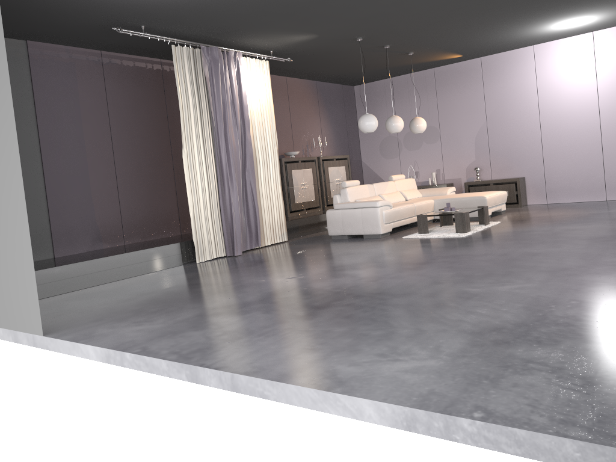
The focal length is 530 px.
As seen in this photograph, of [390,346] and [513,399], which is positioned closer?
[513,399]

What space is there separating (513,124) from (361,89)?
11.7ft

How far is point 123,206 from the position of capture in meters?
7.46

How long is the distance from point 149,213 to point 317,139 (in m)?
4.47

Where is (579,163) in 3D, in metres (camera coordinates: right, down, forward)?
(4.95, -0.76, 9.73)

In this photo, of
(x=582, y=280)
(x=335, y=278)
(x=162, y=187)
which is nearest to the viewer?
(x=582, y=280)

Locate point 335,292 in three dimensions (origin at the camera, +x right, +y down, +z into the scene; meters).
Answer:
(0.22, 0.71, 4.32)

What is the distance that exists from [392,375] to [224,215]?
16.7 feet

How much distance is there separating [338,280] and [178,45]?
3.99m

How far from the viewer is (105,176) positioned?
286 inches

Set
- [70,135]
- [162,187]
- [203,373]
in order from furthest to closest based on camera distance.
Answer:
[162,187] > [70,135] > [203,373]

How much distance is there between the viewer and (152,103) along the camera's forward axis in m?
7.95

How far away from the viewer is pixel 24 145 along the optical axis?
21.2 feet

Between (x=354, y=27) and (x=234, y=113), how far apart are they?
2077mm

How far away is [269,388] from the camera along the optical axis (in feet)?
8.34

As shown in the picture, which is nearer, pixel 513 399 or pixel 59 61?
pixel 513 399

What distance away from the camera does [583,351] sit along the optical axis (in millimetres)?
2487

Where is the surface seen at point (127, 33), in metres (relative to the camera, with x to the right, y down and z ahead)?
(-2.15, -2.03, 6.32)

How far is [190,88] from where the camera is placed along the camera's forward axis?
23.1 feet

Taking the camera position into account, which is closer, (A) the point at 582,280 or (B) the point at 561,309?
(B) the point at 561,309

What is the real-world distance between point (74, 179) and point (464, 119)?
24.8 feet

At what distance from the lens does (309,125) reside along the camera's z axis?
1100cm

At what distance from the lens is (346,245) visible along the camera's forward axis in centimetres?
717
